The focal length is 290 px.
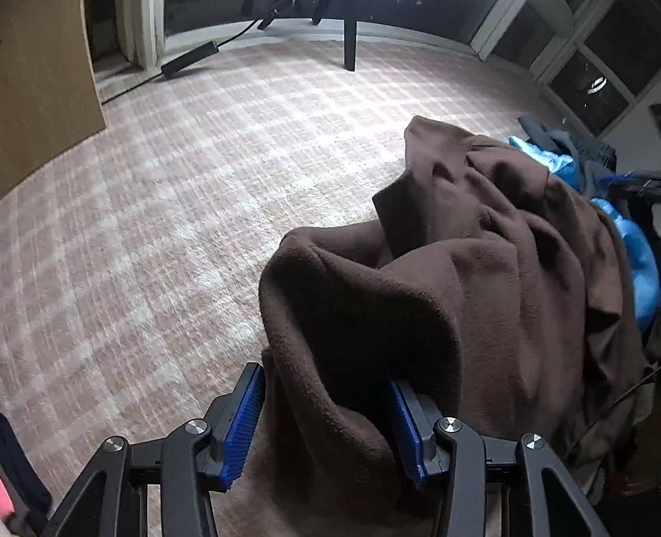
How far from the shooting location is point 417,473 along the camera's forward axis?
60mm

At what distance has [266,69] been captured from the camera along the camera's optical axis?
0.28 m

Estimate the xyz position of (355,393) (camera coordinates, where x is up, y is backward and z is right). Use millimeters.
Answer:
(-47, -104, 10)

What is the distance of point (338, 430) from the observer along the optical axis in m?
0.08

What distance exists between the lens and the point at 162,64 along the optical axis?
0.25 metres

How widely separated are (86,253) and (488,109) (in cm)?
58.4

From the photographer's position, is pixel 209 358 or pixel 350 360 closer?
pixel 350 360

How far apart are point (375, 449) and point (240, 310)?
10.8 cm

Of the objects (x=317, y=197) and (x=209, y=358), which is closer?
(x=209, y=358)

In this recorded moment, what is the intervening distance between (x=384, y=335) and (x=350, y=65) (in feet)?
1.20

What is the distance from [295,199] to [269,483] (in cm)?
18.0

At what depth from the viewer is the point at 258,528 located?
0.11m

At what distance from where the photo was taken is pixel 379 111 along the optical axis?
0.29 meters

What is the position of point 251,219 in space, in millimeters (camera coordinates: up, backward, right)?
(32, -187, -52)

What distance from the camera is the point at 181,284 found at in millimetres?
156

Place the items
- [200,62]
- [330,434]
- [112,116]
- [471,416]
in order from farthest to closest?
[200,62] → [112,116] → [471,416] → [330,434]

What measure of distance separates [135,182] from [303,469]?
219mm

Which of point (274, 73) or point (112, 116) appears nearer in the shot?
point (112, 116)

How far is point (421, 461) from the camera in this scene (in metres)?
0.06

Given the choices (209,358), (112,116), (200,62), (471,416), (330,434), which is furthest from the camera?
(200,62)

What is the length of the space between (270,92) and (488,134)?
0.30 m

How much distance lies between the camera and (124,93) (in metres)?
0.22

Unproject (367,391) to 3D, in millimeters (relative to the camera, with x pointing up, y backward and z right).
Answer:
(-46, -104, 14)
